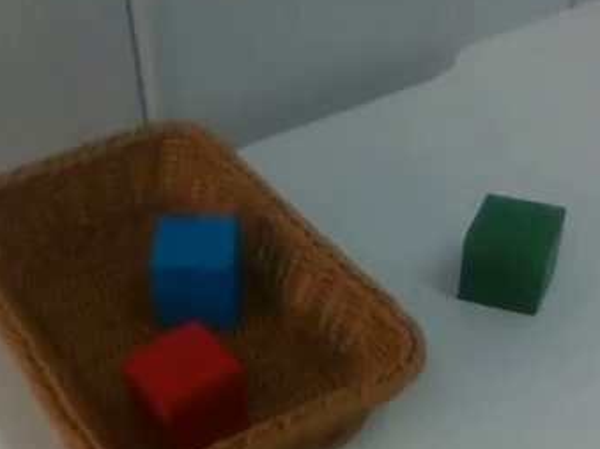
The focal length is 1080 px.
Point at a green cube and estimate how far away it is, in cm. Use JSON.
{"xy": [512, 243], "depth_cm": 64.7}
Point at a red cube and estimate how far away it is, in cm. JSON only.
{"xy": [184, 380], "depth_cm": 56.9}
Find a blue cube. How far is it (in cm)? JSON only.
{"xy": [193, 269], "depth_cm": 63.6}
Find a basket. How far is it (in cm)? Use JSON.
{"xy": [46, 239], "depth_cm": 73.3}
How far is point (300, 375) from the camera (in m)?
0.636
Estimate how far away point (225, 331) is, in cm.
66.9
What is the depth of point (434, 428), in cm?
61.3
